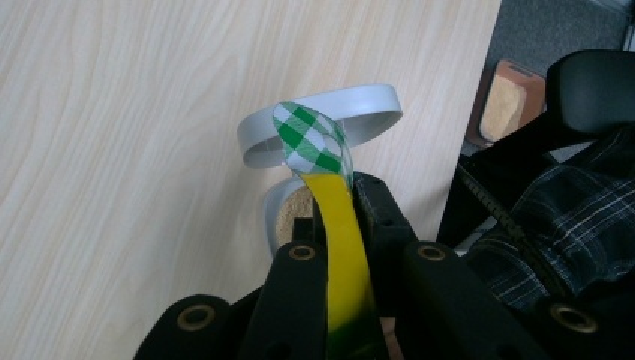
Less than 62cm between the lens and point column 593, row 63? True or false?

true

Is point column 9, row 254 further away from the camera than point column 450, row 212? True or false?

false

point column 542, row 27 vs point column 485, row 45, which is further away

point column 542, row 27

What's the length of the vector from point column 542, row 27 to point column 9, row 254? Give it in centimeters. Leave out the unit.

139.1

Report the depth value at point column 524, row 69. Give it in centimeters. Leave out the unit.

97.9

Work out how far point column 270, row 300 is from the camera's viewpoint. Give it in centimeters. Leave out the unit.

5.8

